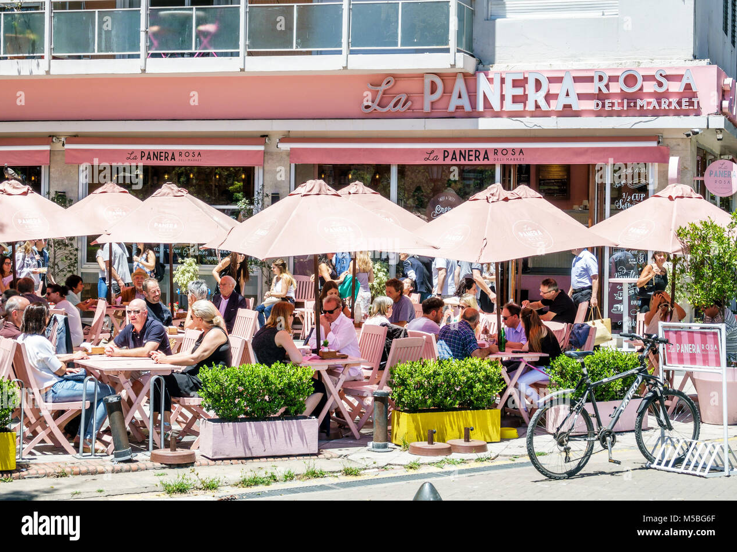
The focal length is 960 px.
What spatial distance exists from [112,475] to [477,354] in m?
3.79

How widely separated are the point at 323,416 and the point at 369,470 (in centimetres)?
127

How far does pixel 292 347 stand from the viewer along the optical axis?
9.06m

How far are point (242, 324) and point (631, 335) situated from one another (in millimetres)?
5461

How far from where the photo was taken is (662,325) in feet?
27.4

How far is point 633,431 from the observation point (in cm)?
976

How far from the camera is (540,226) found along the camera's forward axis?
10.1m

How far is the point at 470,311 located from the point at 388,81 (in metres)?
8.57

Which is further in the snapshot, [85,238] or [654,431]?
[85,238]

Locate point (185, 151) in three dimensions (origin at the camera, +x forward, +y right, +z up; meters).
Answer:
(18.58, -3.55, 2.42)

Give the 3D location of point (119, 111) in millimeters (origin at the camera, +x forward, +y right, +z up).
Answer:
(18811, -4903, 3248)

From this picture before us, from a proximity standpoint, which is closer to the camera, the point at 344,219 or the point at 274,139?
the point at 344,219

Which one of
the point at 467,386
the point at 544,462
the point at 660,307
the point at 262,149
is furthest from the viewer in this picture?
the point at 262,149

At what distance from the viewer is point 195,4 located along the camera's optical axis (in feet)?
66.6

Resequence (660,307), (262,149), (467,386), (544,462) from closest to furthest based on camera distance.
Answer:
(544,462)
(467,386)
(660,307)
(262,149)

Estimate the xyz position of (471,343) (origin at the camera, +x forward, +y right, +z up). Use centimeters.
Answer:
(970, 104, -69)

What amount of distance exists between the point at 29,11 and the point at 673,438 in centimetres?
1574

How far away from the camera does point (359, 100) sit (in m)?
17.7

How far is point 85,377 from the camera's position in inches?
347

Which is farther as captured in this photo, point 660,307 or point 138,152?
point 138,152

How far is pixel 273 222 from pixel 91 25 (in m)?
11.0

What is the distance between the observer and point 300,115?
18031 mm
